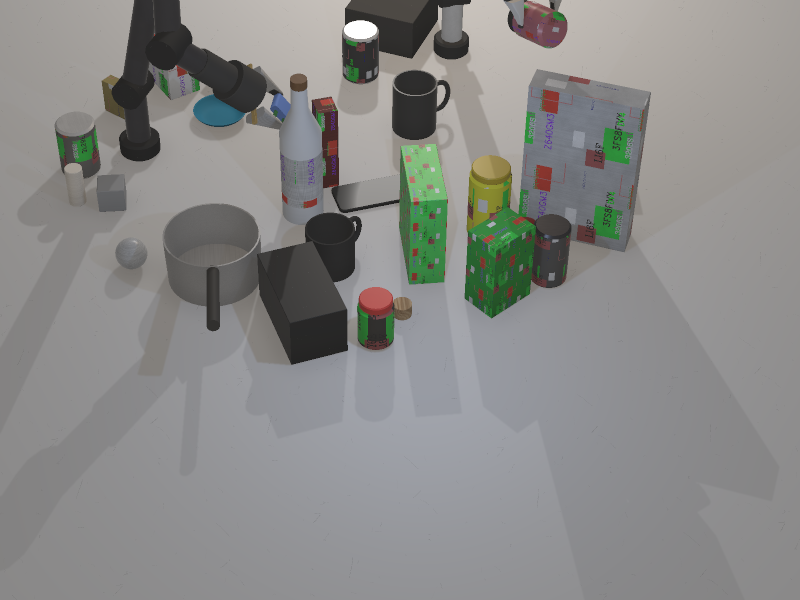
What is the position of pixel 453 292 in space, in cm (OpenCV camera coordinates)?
(9.4, -1.3, 293.1)

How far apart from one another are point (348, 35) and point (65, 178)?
649 millimetres

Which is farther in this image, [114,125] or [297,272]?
[114,125]

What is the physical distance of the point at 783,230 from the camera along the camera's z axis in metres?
3.064

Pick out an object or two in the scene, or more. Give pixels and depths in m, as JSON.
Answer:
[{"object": "mug", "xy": [335, 242], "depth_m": 2.992}, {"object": "bottle", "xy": [301, 158], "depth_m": 2.952}]

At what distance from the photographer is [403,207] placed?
2946 millimetres

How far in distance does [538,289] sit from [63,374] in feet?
2.739

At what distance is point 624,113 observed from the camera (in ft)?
9.228

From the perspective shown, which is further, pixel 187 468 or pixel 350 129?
pixel 350 129

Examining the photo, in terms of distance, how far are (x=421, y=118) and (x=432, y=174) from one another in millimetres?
374

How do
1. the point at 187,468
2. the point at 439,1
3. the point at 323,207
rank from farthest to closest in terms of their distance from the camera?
the point at 439,1
the point at 323,207
the point at 187,468

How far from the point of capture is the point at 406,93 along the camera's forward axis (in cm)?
327.1

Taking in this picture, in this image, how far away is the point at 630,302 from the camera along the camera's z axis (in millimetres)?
2918

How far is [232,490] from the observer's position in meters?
2.593

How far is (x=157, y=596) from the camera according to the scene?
8.017ft

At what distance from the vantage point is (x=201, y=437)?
2.673m

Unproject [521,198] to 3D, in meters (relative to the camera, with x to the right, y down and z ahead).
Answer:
(0.220, -0.184, 3.008)

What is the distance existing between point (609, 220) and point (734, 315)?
0.916ft
